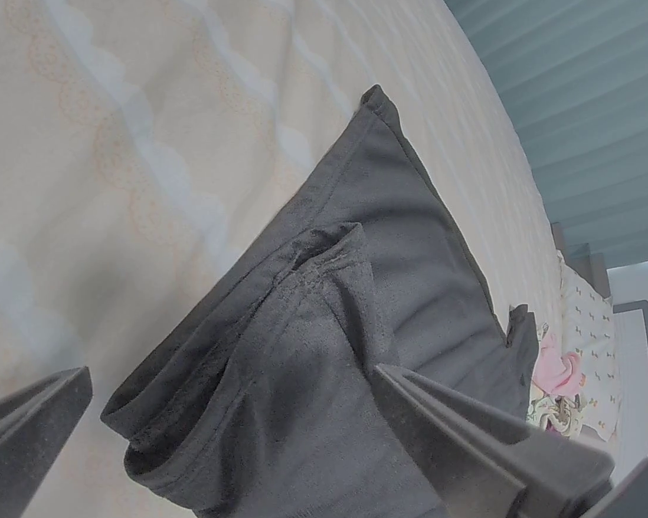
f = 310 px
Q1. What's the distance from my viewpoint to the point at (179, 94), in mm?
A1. ~118 mm

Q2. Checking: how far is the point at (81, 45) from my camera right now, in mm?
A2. ~84 mm

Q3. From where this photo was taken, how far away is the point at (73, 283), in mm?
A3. ~81 mm

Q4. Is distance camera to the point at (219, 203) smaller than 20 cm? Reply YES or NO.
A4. YES

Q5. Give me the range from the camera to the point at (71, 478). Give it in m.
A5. ~0.072 m

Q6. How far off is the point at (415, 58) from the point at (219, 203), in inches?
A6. ~15.2 in

